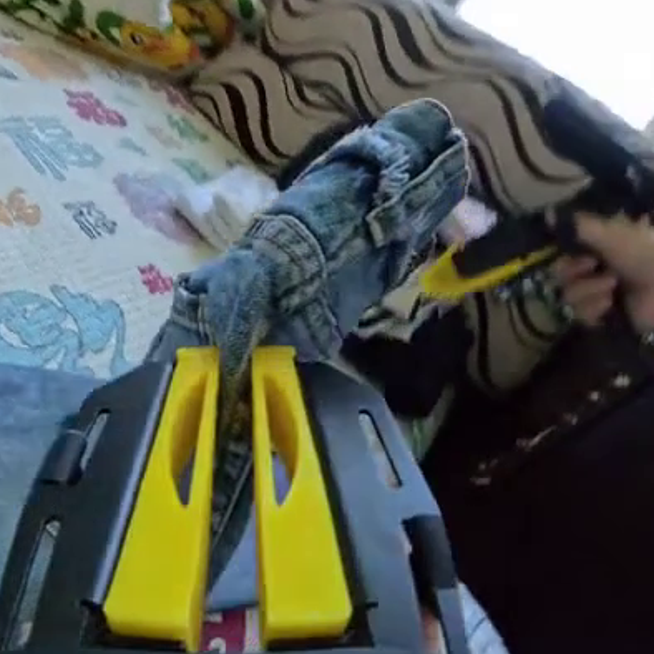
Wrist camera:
How far is point column 261, row 125 located from point column 62, row 176 (cm)?
57.3
How far is point column 556, row 168 located from point column 150, row 429 (cm)?
91.1
How far is point column 175, row 53 located from point column 218, row 65 (cm)?
11.5
So how much further back is point column 218, row 65 than point column 150, row 429, then (cm)?
92.5
